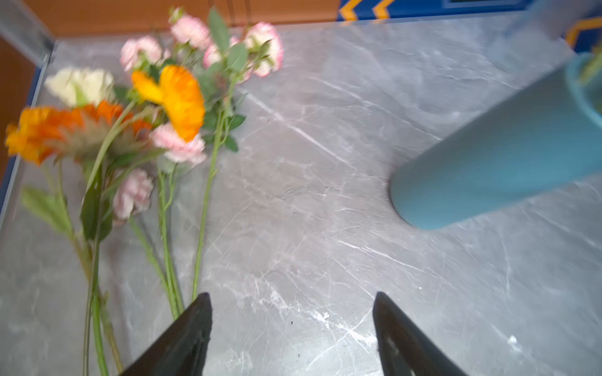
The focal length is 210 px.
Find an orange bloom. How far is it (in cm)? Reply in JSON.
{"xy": [176, 93], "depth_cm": 19.3}
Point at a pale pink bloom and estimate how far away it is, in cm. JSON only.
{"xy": [182, 152], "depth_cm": 28.7}
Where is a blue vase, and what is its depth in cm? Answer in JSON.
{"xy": [531, 146], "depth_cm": 15.6}
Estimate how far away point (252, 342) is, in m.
0.257
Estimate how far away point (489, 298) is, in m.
0.294
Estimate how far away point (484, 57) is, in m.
0.465
